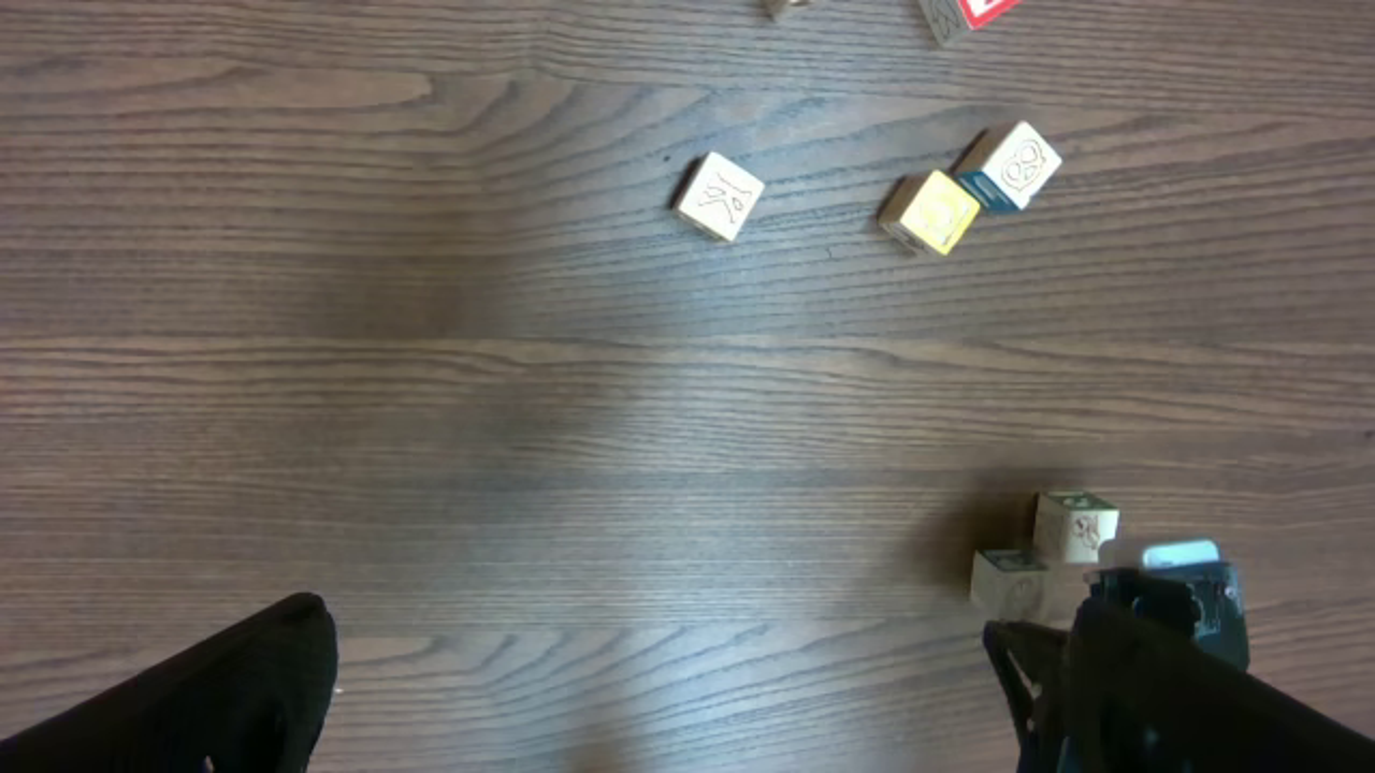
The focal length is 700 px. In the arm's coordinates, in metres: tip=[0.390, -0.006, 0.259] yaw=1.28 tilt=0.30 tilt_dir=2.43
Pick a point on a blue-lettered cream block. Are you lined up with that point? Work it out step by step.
Blue-lettered cream block: at (1010, 164)
Spot straight below the gripper: (621, 357)
Gap right in the image ≈ 0.181 m
Gap up in the image ≈ 0.096 m
Image right, in the arm's axes = (cos(yaw), sin(yaw)) = (cos(1.28), sin(1.28)) = (0.287, 0.958)
Image up, in the arm's axes = (-sin(yaw), cos(yaw)) = (-0.958, 0.287)
Move = gap right × image right + gap up × image up = 0.181 × (0.287, 0.958) + 0.096 × (-0.958, 0.287) = (-0.040, 0.201) m
New position = tip + move = (0.390, -0.006) + (-0.040, 0.201) = (0.350, 0.195) m
Length of the move = √((-0.040)² + 0.201²) = 0.205 m
Lined up (within 0.02 m)? 0.205 ≥ 0.02, so no
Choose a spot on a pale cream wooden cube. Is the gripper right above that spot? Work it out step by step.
Pale cream wooden cube: at (718, 200)
Spot straight below the gripper: (621, 357)
Gap right in the image ≈ 0.042 m
Gap up in the image ≈ 0.075 m
Image right, in the arm's axes = (cos(yaw), sin(yaw)) = (cos(1.28), sin(1.28)) = (0.287, 0.958)
Image up, in the arm's axes = (-sin(yaw), cos(yaw)) = (-0.958, 0.287)
Move = gap right × image right + gap up × image up = 0.042 × (0.287, 0.958) + 0.075 × (-0.958, 0.287) = (-0.060, 0.062) m
New position = tip + move = (0.390, -0.006) + (-0.060, 0.062) = (0.330, 0.056) m
Length of the move = √((-0.060)² + 0.062²) = 0.086 m
Lined up (within 0.02 m)? 0.086 ≥ 0.02, so no
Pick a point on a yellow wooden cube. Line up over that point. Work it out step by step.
Yellow wooden cube: at (929, 213)
Spot straight below the gripper: (621, 357)
Gap right in the image ≈ 0.143 m
Gap up in the image ≈ 0.072 m
Image right, in the arm's axes = (cos(yaw), sin(yaw)) = (cos(1.28), sin(1.28)) = (0.287, 0.958)
Image up, in the arm's axes = (-sin(yaw), cos(yaw)) = (-0.958, 0.287)
Move = gap right × image right + gap up × image up = 0.143 × (0.287, 0.958) + 0.072 × (-0.958, 0.287) = (-0.028, 0.158) m
New position = tip + move = (0.390, -0.006) + (-0.028, 0.158) = (0.362, 0.152) m
Length of the move = √((-0.028)² + 0.158²) = 0.160 m
Lined up before the move (within 0.02 m)? 0.160 ≥ 0.02, so no
